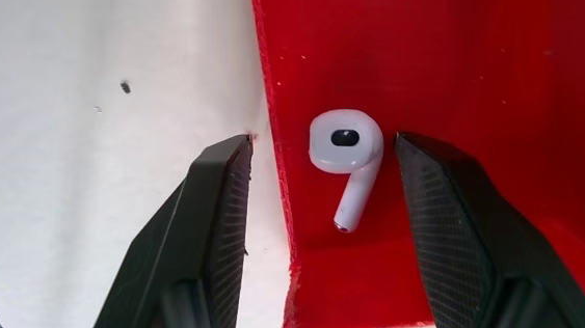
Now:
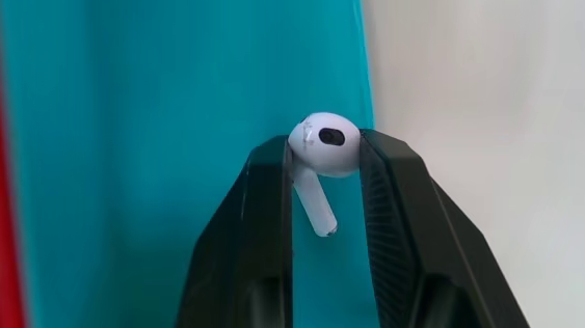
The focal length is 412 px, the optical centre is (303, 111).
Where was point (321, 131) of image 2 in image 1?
moved
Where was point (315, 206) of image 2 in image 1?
moved
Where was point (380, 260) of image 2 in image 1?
on the gripper
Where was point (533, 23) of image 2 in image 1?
out of view
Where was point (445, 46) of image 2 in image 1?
out of view
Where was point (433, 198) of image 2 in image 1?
on the gripper
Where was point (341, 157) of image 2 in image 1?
moved
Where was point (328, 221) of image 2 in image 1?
moved
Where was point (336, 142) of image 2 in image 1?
moved
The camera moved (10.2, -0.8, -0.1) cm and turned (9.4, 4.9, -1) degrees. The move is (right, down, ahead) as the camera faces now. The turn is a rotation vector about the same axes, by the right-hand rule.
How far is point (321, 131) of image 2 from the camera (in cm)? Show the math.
Match in image 1: it moved, so can't triangulate
Depth ≈ 9.5 cm
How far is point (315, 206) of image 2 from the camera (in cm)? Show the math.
Match in image 1: it moved, so can't triangulate
Depth ≈ 10.1 cm
